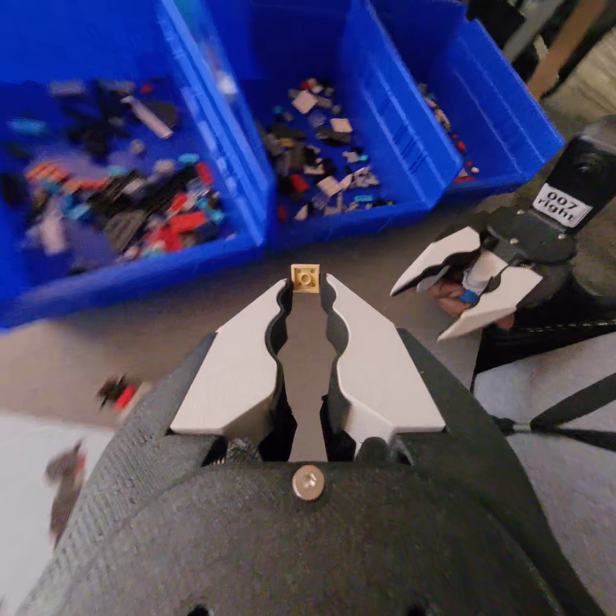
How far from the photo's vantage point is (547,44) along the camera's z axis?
1.179 metres

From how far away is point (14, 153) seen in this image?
24.4cm

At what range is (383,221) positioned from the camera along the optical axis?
294mm

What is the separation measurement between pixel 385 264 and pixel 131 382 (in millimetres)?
300

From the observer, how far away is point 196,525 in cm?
4.5

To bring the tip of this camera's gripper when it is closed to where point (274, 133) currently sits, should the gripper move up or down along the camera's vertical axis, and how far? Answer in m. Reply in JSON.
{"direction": "up", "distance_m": 0.211}

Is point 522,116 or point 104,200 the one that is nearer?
point 104,200

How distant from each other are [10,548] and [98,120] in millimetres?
374

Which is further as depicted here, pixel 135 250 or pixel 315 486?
pixel 135 250

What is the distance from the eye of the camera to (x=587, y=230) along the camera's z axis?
1.874 meters

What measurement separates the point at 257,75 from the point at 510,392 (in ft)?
1.745

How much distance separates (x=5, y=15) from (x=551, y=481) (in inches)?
24.44

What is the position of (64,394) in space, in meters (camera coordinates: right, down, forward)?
(-0.191, 0.068, 0.203)

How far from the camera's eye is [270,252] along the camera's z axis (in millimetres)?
293

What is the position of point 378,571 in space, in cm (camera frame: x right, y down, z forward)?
(1.1, 4.1, 4.0)

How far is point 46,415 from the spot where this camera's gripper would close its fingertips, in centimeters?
22.6

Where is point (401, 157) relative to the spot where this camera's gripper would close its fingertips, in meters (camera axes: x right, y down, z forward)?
(0.117, -0.172, 0.172)

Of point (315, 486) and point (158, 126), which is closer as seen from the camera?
point (315, 486)

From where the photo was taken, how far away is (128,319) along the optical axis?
0.761ft

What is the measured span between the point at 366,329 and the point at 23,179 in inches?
13.68

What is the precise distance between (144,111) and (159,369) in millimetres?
287

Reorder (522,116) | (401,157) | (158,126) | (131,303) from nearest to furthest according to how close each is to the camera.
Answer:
(131,303) < (158,126) < (401,157) < (522,116)

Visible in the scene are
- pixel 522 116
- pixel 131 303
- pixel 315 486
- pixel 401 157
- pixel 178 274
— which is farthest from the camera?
pixel 522 116

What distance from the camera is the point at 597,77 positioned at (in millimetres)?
2927

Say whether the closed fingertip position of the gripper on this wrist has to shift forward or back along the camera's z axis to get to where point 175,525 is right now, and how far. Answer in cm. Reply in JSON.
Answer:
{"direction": "back", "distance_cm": 10.8}

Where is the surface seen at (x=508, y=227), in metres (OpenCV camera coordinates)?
(0.184, -0.074, 0.238)

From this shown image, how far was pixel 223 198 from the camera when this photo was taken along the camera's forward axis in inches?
10.75
